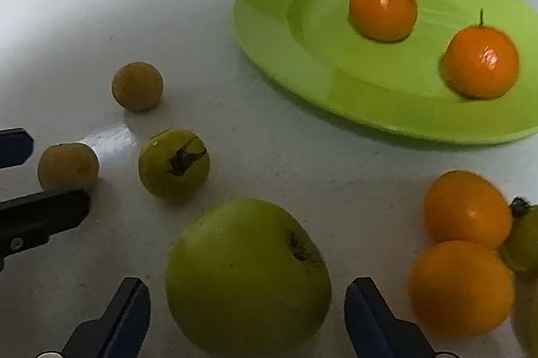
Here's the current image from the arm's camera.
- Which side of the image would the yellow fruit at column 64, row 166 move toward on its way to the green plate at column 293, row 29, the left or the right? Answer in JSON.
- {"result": "right"}
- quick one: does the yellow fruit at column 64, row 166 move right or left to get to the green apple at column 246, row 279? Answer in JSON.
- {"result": "right"}
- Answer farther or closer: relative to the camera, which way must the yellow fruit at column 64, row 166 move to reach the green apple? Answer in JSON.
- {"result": "closer"}
